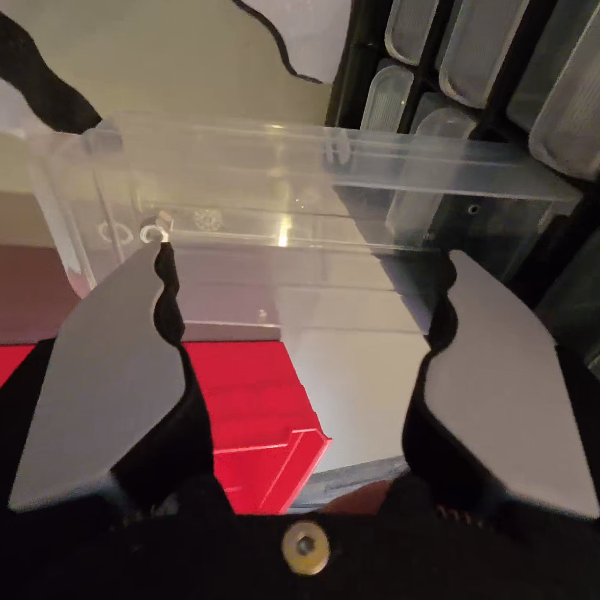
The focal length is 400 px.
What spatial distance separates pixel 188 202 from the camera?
0.416ft

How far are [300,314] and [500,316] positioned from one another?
0.070m

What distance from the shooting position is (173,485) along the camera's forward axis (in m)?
0.073

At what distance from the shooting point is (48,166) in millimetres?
95

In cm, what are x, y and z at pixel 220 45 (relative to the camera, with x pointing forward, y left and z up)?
(18.5, 3.8, 12.5)

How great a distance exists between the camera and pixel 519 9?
0.108m

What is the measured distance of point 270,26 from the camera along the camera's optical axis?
8.2 centimetres

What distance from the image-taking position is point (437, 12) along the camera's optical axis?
14.1 centimetres

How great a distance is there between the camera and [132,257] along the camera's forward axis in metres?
0.113

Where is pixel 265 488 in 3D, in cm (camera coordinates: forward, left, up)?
(40.8, 3.4, -18.6)

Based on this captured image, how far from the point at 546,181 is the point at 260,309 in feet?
0.316

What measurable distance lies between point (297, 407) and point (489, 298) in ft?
0.741

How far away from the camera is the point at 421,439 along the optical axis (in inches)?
2.87

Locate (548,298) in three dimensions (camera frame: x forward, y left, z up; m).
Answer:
(0.113, -0.072, 0.001)

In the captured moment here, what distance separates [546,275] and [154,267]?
111 millimetres

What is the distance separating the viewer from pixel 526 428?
0.229 feet
